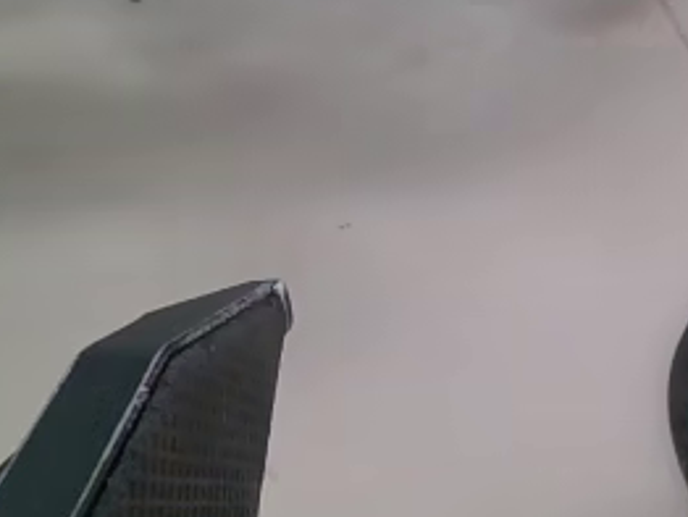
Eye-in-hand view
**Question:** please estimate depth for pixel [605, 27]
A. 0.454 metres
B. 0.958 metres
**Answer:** A.

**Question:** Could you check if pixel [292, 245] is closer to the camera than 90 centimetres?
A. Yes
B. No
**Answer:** A.

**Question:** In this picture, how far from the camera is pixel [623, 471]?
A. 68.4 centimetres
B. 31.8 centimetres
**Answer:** B.

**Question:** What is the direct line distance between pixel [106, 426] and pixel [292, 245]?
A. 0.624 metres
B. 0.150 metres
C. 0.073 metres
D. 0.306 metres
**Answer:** D.

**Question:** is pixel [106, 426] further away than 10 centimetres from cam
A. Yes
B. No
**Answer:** B.

